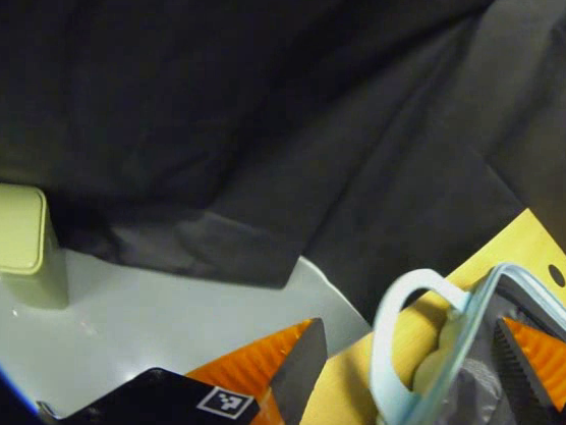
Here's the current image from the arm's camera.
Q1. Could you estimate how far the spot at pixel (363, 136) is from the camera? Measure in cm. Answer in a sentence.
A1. That's 69.5 cm.

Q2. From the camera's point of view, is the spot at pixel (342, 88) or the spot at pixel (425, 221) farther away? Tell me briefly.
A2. The spot at pixel (425, 221), by depth.

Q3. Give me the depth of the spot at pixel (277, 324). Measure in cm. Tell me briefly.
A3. About 94.4 cm.

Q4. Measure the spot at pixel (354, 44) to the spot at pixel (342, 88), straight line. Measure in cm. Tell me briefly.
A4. 11.5 cm or so.

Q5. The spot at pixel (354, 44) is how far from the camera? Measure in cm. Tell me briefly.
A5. About 48.6 cm from the camera.

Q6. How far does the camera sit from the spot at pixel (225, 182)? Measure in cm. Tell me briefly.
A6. Roughly 74.3 cm from the viewpoint.

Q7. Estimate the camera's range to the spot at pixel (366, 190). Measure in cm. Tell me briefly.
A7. About 84.6 cm from the camera.

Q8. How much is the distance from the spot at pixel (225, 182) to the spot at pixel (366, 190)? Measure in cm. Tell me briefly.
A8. About 37.3 cm.

